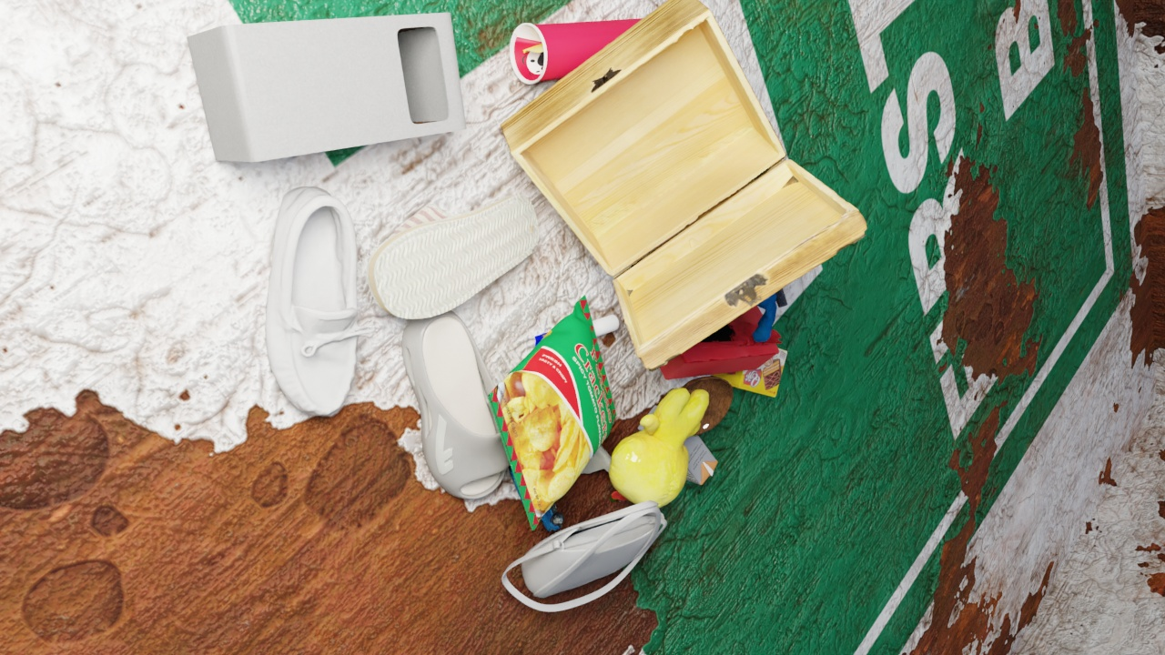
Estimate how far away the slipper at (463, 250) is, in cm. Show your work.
Edge pixels: (369, 288), (538, 232)
Real size parallel to the image plane ≈ 21.0 cm
Size in the image = √((538 − 369)² + (288 − 232)²) = 178 px
Focal length ≈ 840 px
Depth = focal length × real size ÷ size in the image = 840 × 21.0 ÷ 178 = 99.1 cm
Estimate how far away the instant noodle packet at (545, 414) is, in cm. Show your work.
Edge pixels: (614, 317), (518, 492)
Real size parallel to the image plane ≈ 25.7 cm
Size in the image = √((614 − 518)² + (492 − 317)²) = 200 px
Depth = focal length × real size ÷ size in the image = 840 × 25.7 ÷ 200 = 107.9 cm
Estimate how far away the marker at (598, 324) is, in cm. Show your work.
Edge pixels: (536, 341), (619, 319)
Real size parallel to the image plane ≈ 11.8 cm
Size in the image = √((619 − 536)² + (341 − 319)²) = 86 px
Depth = focal length × real size ÷ size in the image = 840 × 11.8 ÷ 86 = 115.3 cm
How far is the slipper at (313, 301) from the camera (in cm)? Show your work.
Edge pixels: (322, 189), (308, 414)
Real size parallel to the image plane ≈ 24.0 cm
Size in the image = √((322 − 308)² + (414 − 189)²) = 225 px
Depth = focal length × real size ÷ size in the image = 840 × 24.0 ÷ 225 = 89.6 cm
